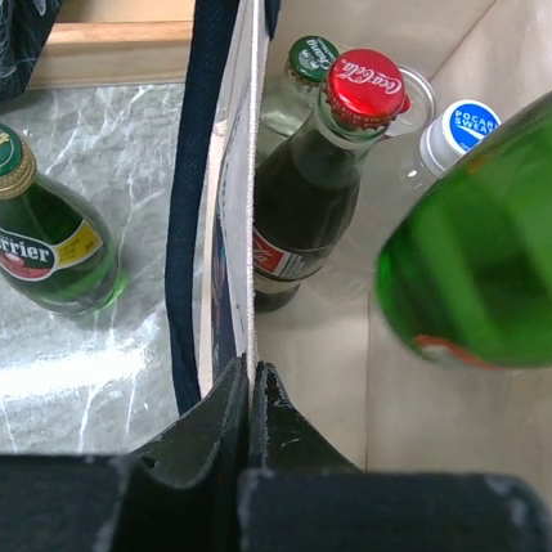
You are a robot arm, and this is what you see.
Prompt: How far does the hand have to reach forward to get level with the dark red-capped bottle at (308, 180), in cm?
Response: 9.4 cm

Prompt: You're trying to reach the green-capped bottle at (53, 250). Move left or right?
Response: Left

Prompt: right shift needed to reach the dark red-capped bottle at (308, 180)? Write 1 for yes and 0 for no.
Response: 1

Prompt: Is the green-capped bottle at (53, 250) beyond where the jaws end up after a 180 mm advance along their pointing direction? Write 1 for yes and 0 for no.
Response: 0

